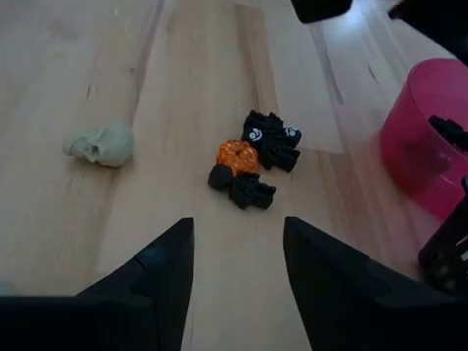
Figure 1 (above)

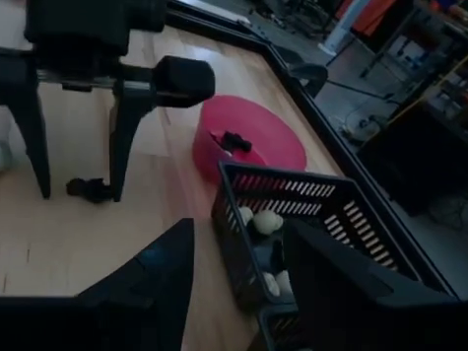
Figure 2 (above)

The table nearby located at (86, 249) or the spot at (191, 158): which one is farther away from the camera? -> The spot at (191, 158).
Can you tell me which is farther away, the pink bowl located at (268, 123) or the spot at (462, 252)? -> The spot at (462, 252).
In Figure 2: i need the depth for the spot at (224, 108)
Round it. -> 35cm.
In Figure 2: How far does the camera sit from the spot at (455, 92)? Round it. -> 275cm.
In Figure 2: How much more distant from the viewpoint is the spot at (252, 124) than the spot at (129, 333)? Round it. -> 33cm.
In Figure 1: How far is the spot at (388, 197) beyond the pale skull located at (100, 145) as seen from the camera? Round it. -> 5cm.
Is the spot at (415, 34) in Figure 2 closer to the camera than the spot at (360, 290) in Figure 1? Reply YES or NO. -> NO.
